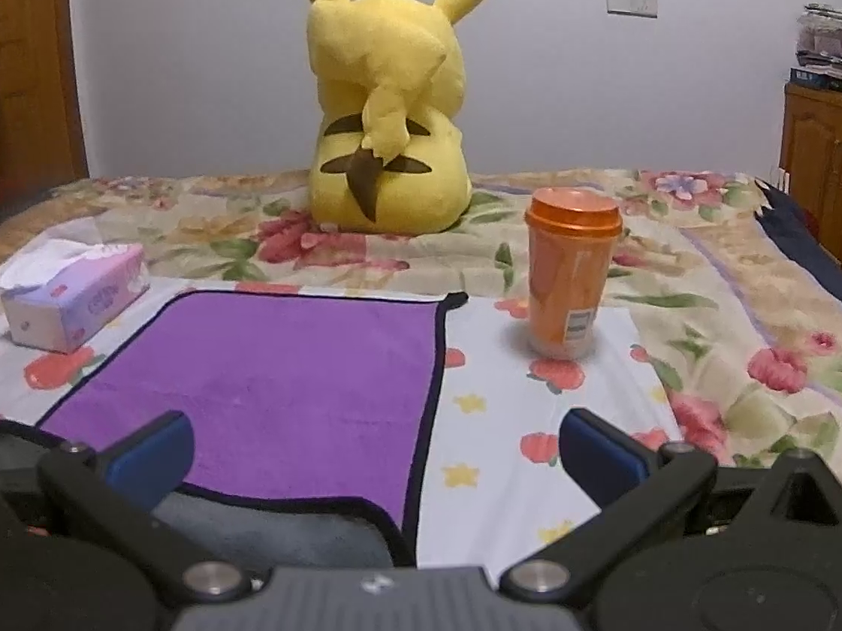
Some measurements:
Q: To reach the orange cup, which way would the yellow plush toy need to slide across the image, right or left?
A: right
Q: Is the yellow plush toy farther from the camera than the orange cup? Answer farther if so, closer if not.
A: farther
Q: Image question: is the orange cup up or down from the yellow plush toy?
A: down
